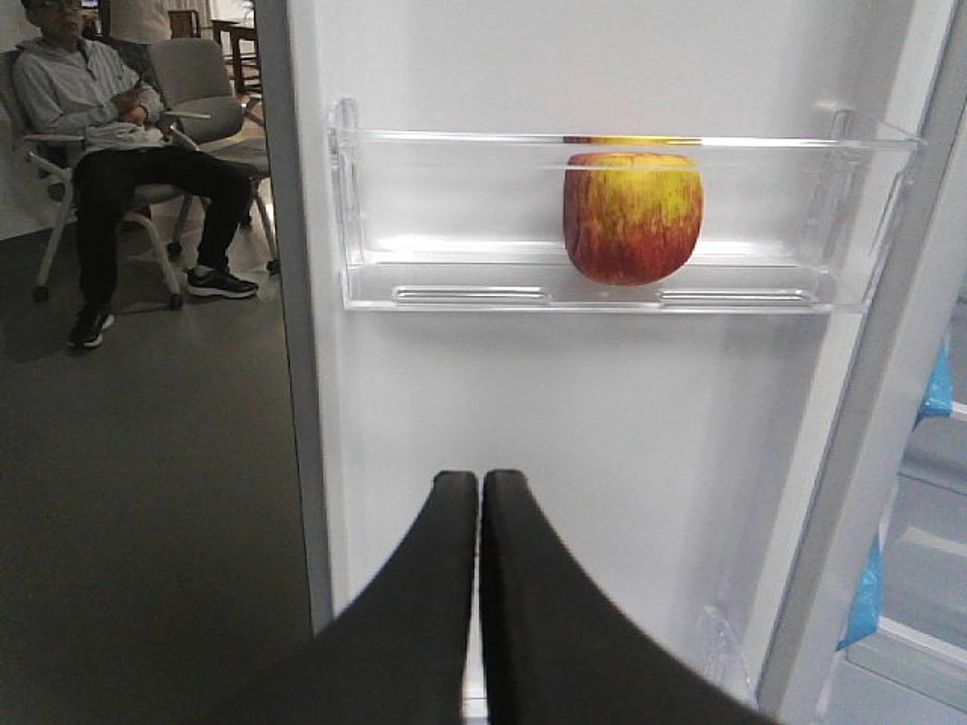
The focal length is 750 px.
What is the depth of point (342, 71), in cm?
35.6
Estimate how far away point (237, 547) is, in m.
1.658
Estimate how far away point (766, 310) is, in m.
0.409
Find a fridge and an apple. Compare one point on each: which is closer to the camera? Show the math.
Fridge: pixel (706, 422), depth ≈ 48.3 cm
Apple: pixel (632, 204), depth ≈ 34.1 cm
Depths: 34.1 < 48.3
Closer: apple
